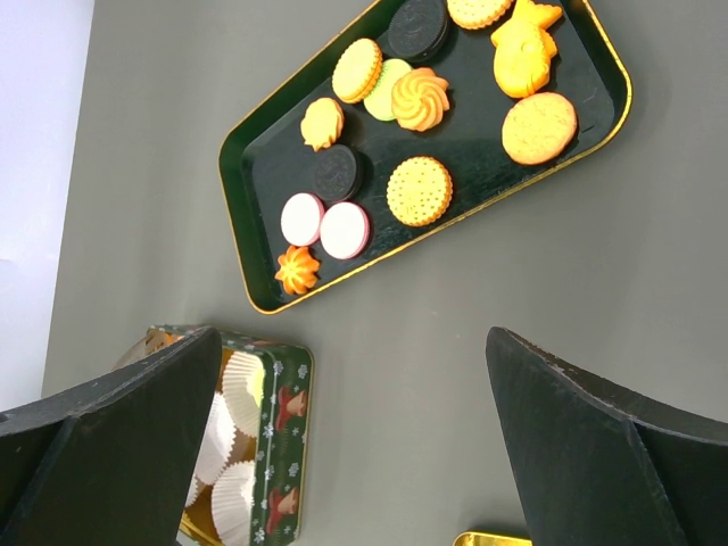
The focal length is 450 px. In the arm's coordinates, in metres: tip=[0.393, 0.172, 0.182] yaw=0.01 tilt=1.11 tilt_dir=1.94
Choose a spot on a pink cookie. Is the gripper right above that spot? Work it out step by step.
Pink cookie: pixel (345, 224)
Going straight down, the gripper lands at: (503, 335)
Gap right in the image ≈ -0.115 m
Gap up in the image ≈ 0.084 m
Image right, in the arm's axes = (cos(yaw), sin(yaw)) = (cos(0.01), sin(0.01)) = (1.000, 0.010)
Image up, in the arm's axes = (-sin(yaw), cos(yaw)) = (-0.010, 1.000)
Move = gap right × image right + gap up × image up = -0.115 × (1.000, 0.010) + 0.084 × (-0.010, 1.000) = (-0.116, 0.083) m
Goal = tip + move = (0.393, 0.172) + (-0.116, 0.083) = (0.277, 0.255) m
Length of the move = √((-0.116)² + 0.083²) = 0.143 m
Lined up (within 0.02 m)? 0.143 ≥ 0.02, so no
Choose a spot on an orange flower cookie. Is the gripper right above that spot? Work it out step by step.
Orange flower cookie: pixel (421, 102)
Going straight down, the gripper lands at: (503, 335)
Gap right in the image ≈ -0.040 m
Gap up in the image ≈ 0.156 m
Image right, in the arm's axes = (cos(yaw), sin(yaw)) = (cos(0.01), sin(0.01)) = (1.000, 0.010)
Image up, in the arm's axes = (-sin(yaw), cos(yaw)) = (-0.010, 1.000)
Move = gap right × image right + gap up × image up = -0.040 × (1.000, 0.010) + 0.156 × (-0.010, 1.000) = (-0.042, 0.156) m
Goal = tip + move = (0.393, 0.172) + (-0.042, 0.156) = (0.351, 0.328) m
Length of the move = √((-0.042)² + 0.156²) = 0.162 m
Lined up (within 0.02 m)? 0.162 ≥ 0.02, so no
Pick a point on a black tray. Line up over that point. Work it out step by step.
Black tray: pixel (266, 162)
Going straight down, the gripper lands at: (503, 335)
Gap right in the image ≈ -0.210 m
Gap up in the image ≈ 0.158 m
Image right, in the arm's axes = (cos(yaw), sin(yaw)) = (cos(0.01), sin(0.01)) = (1.000, 0.010)
Image up, in the arm's axes = (-sin(yaw), cos(yaw)) = (-0.010, 1.000)
Move = gap right × image right + gap up × image up = -0.210 × (1.000, 0.010) + 0.158 × (-0.010, 1.000) = (-0.212, 0.156) m
Goal = tip + move = (0.393, 0.172) + (-0.212, 0.156) = (0.181, 0.328) m
Length of the move = √((-0.212)² + 0.156²) = 0.263 m
Already lined up (within 0.02 m)? 0.263 ≥ 0.02, so no
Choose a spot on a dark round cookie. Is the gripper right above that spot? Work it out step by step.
Dark round cookie: pixel (337, 171)
Going straight down, the gripper lands at: (503, 335)
Gap right in the image ≈ -0.119 m
Gap up in the image ≈ 0.126 m
Image right, in the arm's axes = (cos(yaw), sin(yaw)) = (cos(0.01), sin(0.01)) = (1.000, 0.010)
Image up, in the arm's axes = (-sin(yaw), cos(yaw)) = (-0.010, 1.000)
Move = gap right × image right + gap up × image up = -0.119 × (1.000, 0.010) + 0.126 × (-0.010, 1.000) = (-0.120, 0.125) m
Goal = tip + move = (0.393, 0.172) + (-0.120, 0.125) = (0.273, 0.297) m
Length of the move = √((-0.120)² + 0.125²) = 0.173 m
Lined up (within 0.02 m)? 0.173 ≥ 0.02, so no
